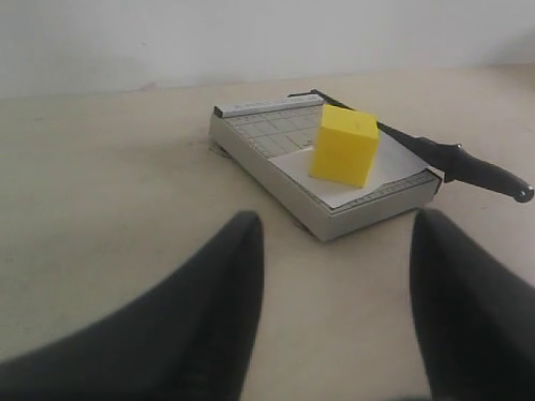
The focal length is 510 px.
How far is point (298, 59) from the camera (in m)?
0.863
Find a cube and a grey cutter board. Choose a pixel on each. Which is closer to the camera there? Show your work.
Cube: pixel (346, 143), depth: about 52.4 cm
Grey cutter board: pixel (268, 134), depth: about 60.2 cm
Depths: 52.4 < 60.2
Closer: cube
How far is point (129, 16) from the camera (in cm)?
64.5
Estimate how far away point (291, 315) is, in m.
0.422
